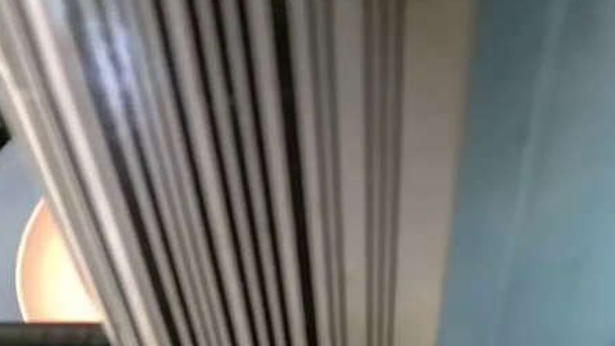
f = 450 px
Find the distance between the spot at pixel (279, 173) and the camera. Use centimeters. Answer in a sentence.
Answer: Seen from the camera, the spot at pixel (279, 173) lies at a depth of 4.9 centimeters.
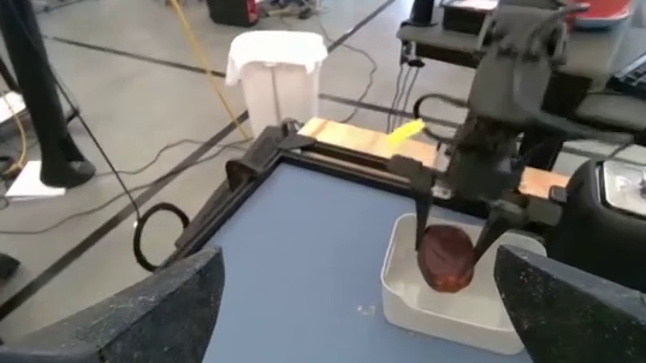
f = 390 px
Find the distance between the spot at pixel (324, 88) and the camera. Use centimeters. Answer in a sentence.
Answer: Seen from the camera, the spot at pixel (324, 88) lies at a depth of 283.1 centimeters.
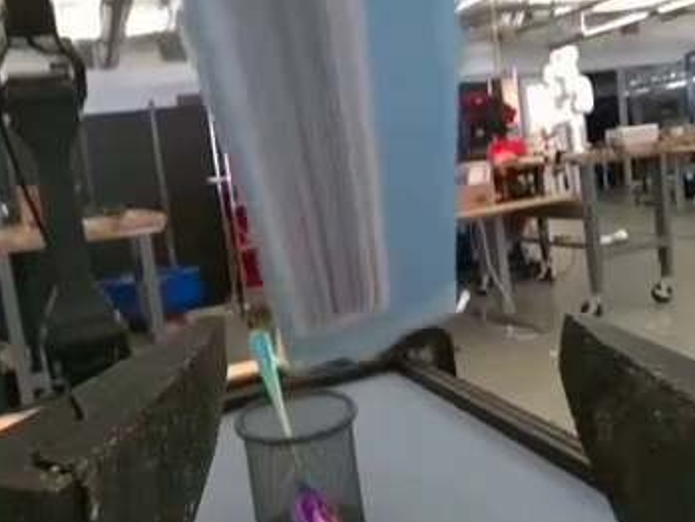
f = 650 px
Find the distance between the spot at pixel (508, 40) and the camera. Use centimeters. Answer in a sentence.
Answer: Seen from the camera, the spot at pixel (508, 40) lies at a depth of 489.6 centimeters.
